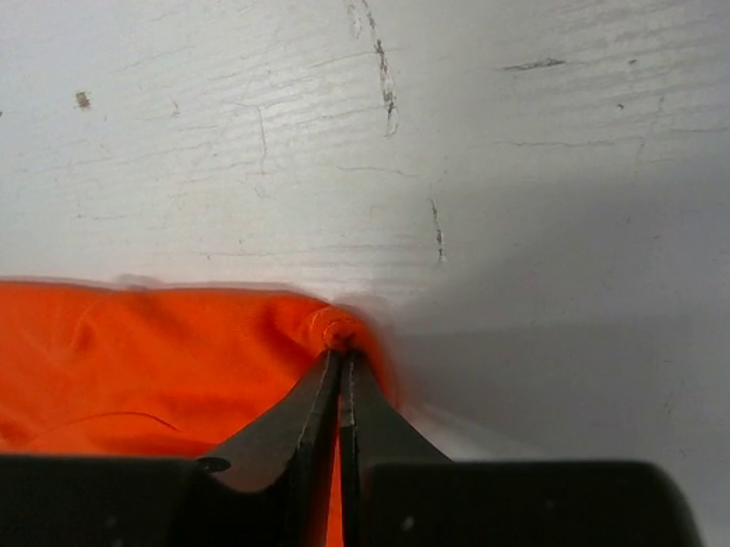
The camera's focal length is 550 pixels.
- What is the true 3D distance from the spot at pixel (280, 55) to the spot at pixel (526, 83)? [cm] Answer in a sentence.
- The direct distance between the spot at pixel (280, 55) and the spot at pixel (526, 83) works out to 5.9 centimetres.
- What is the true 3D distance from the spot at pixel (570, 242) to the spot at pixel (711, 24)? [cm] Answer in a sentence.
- The direct distance between the spot at pixel (570, 242) and the spot at pixel (711, 24) works out to 4.1 centimetres.
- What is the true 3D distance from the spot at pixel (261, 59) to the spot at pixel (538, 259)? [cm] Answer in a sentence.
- The direct distance between the spot at pixel (261, 59) and the spot at pixel (538, 259) works out to 8.0 centimetres.
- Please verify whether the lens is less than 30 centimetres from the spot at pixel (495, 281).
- yes
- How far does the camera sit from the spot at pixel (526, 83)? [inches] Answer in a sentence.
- The spot at pixel (526, 83) has a depth from the camera of 4.1 inches.
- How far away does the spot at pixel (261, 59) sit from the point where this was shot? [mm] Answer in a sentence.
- The depth of the spot at pixel (261, 59) is 134 millimetres.
